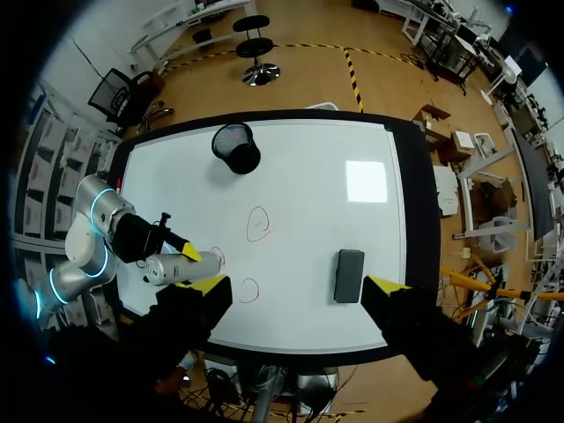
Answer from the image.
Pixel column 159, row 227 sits 27.5 cm from the camera.
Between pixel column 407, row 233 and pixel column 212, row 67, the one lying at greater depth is pixel column 212, row 67.
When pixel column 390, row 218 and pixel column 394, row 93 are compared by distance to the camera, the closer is pixel column 390, row 218.
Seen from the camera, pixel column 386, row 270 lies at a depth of 37.4 cm.
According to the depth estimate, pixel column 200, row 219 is 41.5 cm from the camera.
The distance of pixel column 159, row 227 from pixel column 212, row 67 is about 221.5 cm.
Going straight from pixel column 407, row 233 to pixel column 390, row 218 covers 6.0 cm.
